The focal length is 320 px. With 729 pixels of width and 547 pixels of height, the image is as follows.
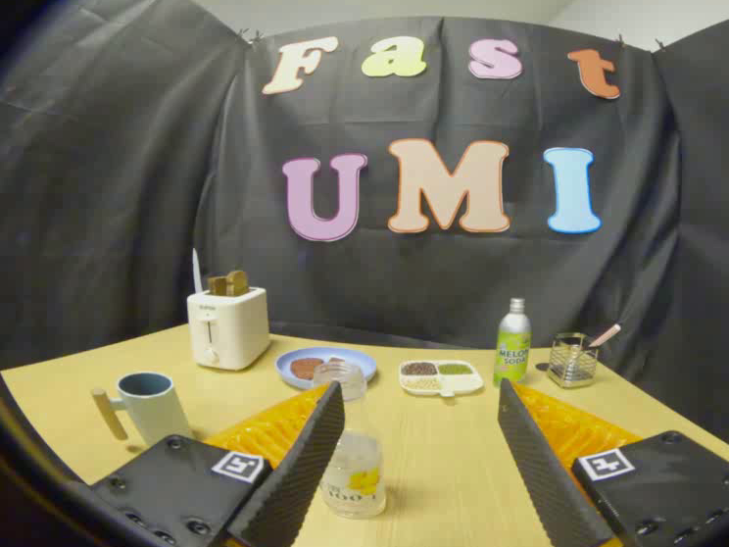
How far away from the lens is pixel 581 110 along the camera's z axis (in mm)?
708

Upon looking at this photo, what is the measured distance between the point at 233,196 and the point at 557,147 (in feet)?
3.755

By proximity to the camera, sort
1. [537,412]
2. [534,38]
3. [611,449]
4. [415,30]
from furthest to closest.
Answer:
[415,30] > [534,38] > [537,412] > [611,449]

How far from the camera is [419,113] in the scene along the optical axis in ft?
2.908

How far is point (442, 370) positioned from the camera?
606 millimetres

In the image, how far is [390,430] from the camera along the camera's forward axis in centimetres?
41.2

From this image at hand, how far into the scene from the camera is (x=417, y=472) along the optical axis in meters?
0.309

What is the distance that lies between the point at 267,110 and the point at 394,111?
544 millimetres

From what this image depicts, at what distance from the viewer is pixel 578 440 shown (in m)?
0.076

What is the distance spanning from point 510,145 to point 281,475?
3.237 ft

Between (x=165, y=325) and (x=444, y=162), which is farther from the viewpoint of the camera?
(x=165, y=325)

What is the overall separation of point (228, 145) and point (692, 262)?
169.8cm

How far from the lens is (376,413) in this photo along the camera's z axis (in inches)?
18.41

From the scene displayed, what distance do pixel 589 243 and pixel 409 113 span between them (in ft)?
2.358

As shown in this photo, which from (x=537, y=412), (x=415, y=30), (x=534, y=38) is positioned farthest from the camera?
(x=415, y=30)

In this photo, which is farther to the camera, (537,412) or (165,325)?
(165,325)

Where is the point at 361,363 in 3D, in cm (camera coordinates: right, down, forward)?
(-1.3, 21.4, 65.0)

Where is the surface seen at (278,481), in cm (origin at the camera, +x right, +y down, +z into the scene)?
(-2.9, 6.7, 7.0)

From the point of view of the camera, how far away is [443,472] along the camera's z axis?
305mm

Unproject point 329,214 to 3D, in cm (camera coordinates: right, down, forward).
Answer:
(-11.5, -21.3, 100.7)

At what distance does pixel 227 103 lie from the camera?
1156 millimetres

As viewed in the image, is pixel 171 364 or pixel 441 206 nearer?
pixel 171 364

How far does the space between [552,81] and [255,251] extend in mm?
1226
